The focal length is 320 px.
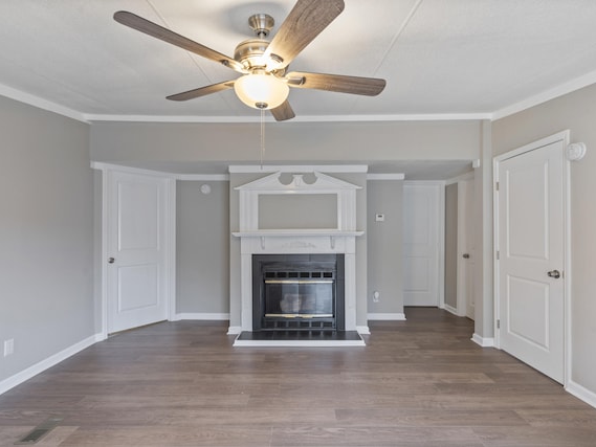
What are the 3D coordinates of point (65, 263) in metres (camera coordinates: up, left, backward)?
(-0.38, 2.24, -3.10)

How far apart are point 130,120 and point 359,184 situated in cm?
259

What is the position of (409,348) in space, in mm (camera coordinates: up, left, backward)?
(-1288, -1146, -3312)

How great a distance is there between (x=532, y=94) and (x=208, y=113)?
9.74ft

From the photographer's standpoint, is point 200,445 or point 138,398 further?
point 138,398

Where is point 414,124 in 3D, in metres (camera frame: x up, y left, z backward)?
(1.05, -1.22, -3.37)

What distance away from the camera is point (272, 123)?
3391mm

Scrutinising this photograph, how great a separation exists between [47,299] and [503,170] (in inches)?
177

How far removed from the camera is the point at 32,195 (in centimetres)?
276

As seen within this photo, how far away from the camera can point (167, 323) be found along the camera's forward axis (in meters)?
4.16

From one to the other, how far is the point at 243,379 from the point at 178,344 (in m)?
1.13

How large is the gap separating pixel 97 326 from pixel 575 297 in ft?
14.7

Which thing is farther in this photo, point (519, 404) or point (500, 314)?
point (500, 314)

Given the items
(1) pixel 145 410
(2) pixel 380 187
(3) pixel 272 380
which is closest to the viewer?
(1) pixel 145 410

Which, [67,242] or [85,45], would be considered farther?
[67,242]

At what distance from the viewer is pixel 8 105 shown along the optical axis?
259 cm

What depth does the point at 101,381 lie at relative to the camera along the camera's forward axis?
264 cm

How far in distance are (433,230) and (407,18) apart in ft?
12.5

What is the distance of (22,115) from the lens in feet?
8.81

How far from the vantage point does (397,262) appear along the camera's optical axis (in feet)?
14.3

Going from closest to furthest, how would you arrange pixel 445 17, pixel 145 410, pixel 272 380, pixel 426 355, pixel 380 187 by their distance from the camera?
pixel 445 17, pixel 145 410, pixel 272 380, pixel 426 355, pixel 380 187

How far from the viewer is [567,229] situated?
247cm

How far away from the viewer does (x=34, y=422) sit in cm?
210
